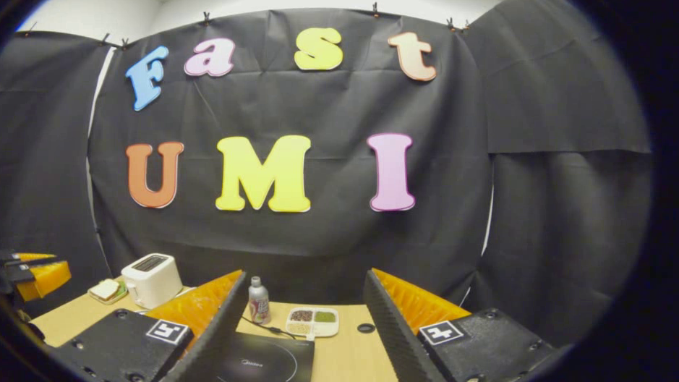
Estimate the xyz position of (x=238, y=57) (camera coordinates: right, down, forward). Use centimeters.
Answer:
(-41.6, -66.3, 78.7)

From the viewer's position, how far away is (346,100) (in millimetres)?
829

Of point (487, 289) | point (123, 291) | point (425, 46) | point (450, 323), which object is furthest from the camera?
point (425, 46)

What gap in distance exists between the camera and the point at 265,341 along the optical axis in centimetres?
45.9

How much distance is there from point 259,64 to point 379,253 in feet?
3.238

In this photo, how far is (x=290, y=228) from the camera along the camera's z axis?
0.824m

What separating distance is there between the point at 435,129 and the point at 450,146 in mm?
94

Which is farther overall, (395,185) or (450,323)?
(395,185)

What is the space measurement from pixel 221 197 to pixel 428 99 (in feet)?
3.025

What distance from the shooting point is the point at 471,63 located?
82.0 cm

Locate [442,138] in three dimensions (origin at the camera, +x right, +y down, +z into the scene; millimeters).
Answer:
(415, -227, 836)

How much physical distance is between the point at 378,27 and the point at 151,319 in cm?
122.9

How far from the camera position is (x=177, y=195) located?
0.777 metres

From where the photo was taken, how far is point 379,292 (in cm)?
12.0

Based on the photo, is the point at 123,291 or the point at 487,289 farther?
the point at 487,289

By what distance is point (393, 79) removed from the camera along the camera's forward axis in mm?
823

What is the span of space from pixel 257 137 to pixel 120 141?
29.08 inches

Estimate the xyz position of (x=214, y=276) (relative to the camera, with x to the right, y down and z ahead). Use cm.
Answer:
(-50.3, 40.9, 80.7)

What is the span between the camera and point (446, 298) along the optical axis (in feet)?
2.828

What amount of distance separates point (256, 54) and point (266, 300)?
105.9cm

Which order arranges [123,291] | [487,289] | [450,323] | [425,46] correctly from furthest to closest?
[425,46] → [487,289] → [123,291] → [450,323]

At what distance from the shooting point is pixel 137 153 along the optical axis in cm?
73.1

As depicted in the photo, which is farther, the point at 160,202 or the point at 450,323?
the point at 160,202
